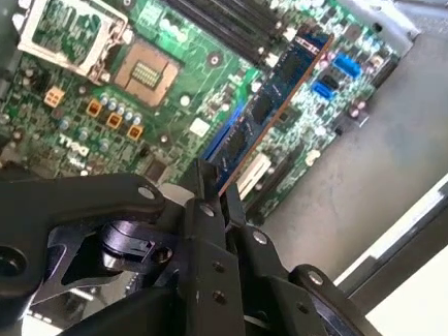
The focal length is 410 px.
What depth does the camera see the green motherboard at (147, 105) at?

326 mm

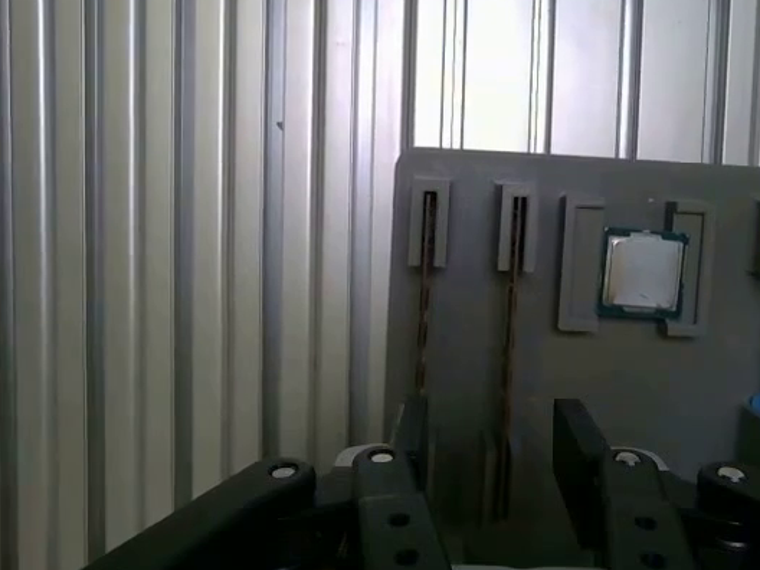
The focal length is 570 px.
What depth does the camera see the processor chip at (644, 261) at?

236 mm

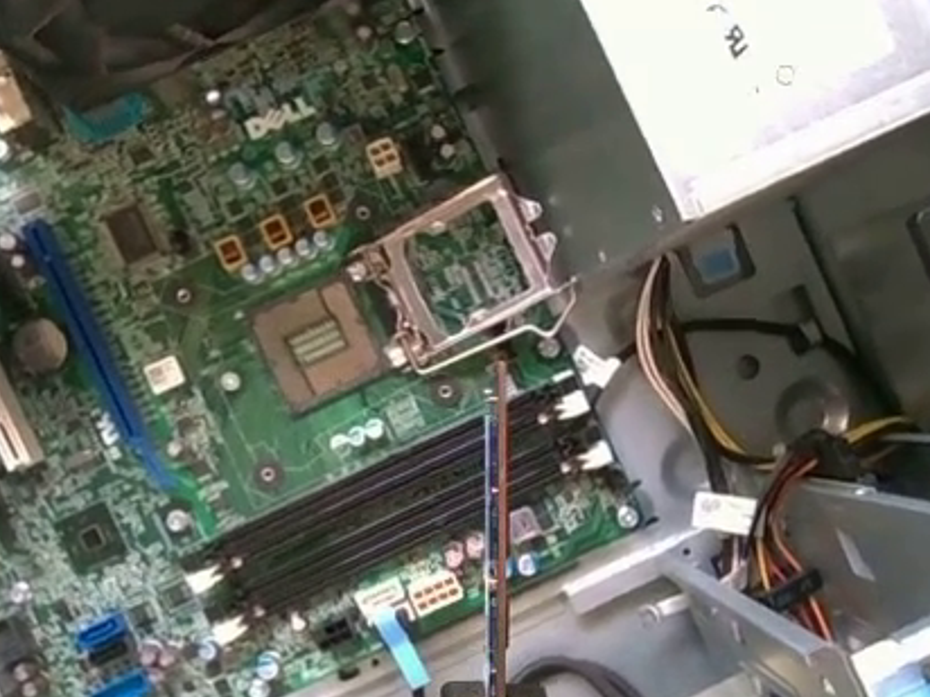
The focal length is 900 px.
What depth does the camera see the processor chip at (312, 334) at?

340 mm

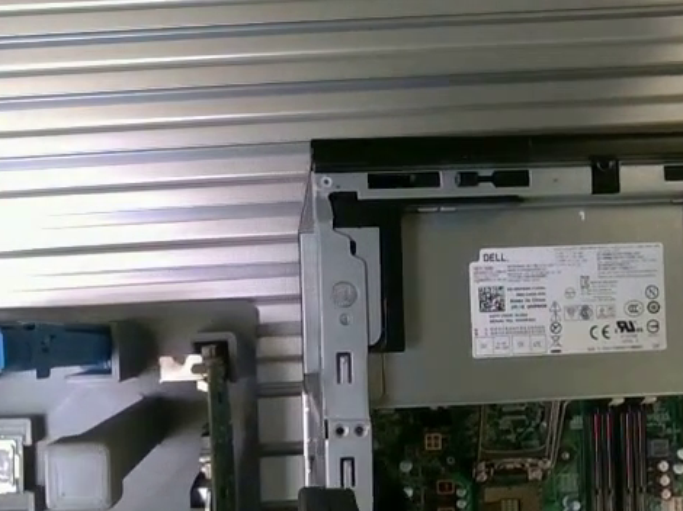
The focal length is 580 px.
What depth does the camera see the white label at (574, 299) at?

224 mm

